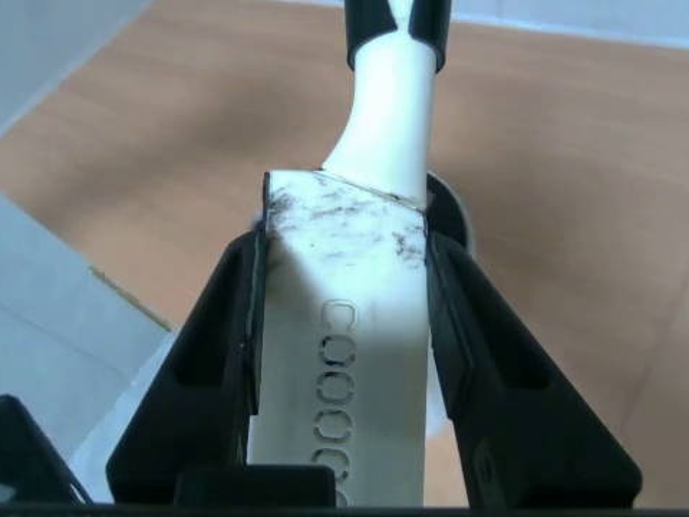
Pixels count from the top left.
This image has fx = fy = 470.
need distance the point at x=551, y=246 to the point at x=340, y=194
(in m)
Best guess: 0.382m.
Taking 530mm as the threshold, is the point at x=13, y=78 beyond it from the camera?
Yes
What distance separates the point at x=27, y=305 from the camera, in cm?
Maybe 109.3cm.
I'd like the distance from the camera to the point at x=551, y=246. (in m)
The depth is 0.455m.
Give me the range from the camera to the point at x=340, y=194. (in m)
0.127m or so.
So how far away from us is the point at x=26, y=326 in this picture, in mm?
1116mm.
